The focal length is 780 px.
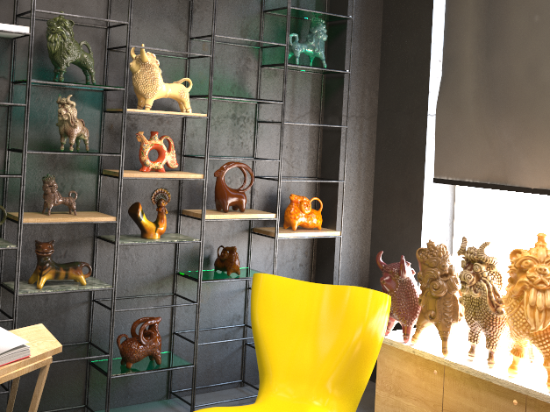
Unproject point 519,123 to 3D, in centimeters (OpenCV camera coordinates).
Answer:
(129, -44, 410)

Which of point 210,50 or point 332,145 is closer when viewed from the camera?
point 210,50

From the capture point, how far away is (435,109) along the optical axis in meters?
4.69

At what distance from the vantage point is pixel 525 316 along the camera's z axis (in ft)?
10.8

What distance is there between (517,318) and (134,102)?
7.31 ft

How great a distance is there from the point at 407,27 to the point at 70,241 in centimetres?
240

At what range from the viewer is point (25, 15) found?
3798 mm

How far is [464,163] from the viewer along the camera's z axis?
445cm

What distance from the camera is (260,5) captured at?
15.1ft

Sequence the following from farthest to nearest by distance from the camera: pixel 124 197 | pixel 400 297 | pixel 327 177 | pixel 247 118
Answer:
pixel 327 177
pixel 247 118
pixel 124 197
pixel 400 297

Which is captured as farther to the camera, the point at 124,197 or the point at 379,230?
the point at 379,230

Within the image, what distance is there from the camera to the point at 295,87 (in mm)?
4832

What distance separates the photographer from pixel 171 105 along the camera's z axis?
4338 millimetres

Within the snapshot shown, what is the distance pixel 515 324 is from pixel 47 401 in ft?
7.76

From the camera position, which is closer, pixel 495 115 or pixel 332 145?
pixel 495 115

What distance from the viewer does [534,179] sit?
160 inches

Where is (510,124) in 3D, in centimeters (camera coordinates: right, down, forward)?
(125, -43, 416)

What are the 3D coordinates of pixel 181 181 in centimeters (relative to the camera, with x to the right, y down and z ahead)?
(-54, -14, 442)

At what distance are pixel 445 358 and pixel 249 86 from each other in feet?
6.32

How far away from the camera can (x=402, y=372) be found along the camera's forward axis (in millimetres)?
4030

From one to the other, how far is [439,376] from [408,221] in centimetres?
122

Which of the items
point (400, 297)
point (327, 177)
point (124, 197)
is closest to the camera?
point (400, 297)

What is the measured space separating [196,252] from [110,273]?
0.53m
